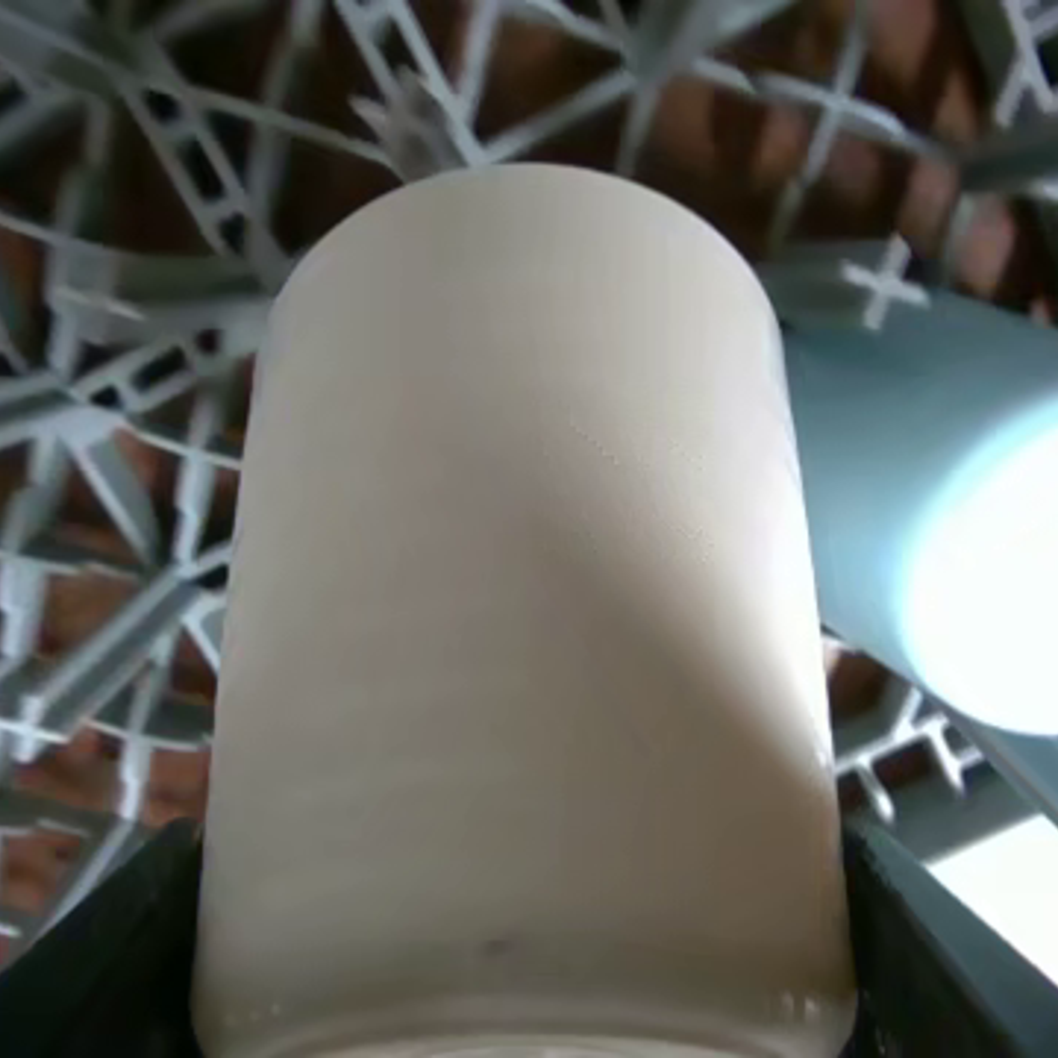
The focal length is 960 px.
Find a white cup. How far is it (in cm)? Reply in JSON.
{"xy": [512, 559], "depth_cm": 7.9}
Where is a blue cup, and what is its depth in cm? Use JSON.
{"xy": [1056, 559], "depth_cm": 13.8}
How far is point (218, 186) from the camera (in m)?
0.217
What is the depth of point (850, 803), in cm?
26.1
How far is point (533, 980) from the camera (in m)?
0.065
